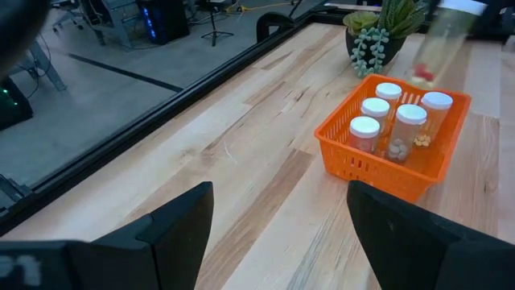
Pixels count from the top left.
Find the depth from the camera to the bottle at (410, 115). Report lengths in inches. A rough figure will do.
Approximately 10 in
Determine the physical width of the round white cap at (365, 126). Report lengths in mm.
Approximately 27 mm
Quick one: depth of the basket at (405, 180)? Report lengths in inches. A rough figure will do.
Approximately 9 in
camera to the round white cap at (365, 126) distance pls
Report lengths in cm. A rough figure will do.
Approximately 25 cm
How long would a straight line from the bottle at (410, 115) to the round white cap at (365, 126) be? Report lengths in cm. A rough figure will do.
Approximately 5 cm
